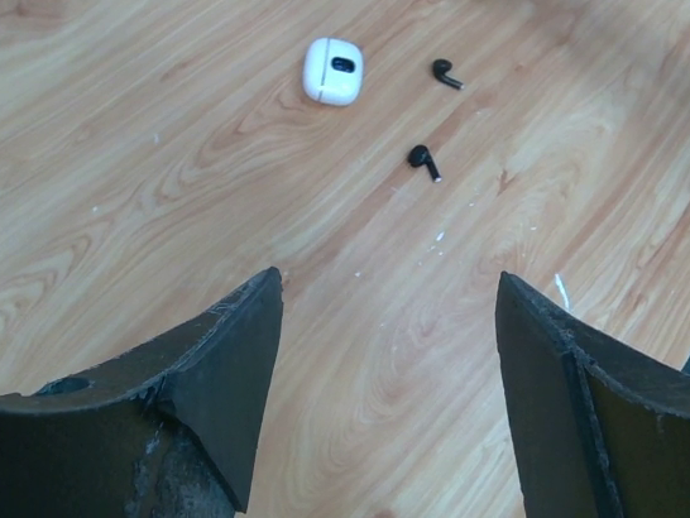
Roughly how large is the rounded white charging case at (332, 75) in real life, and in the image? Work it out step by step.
Actual size ~ 5.3 cm
Opposite edges: (332, 38), (332, 105)
Size in pixels = 105 - 38 = 67 px
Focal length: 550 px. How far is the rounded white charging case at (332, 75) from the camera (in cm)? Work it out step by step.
Depth = focal length * actual size / size in pixels = 550 * 5.3 / 67 = 43.5 cm
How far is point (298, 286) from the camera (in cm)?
38.3
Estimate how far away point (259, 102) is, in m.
0.42
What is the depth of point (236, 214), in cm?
38.8
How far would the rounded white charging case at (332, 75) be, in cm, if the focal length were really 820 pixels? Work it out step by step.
Depth = focal length * actual size / size in pixels = 820 * 5.3 / 67 = 64.9 cm
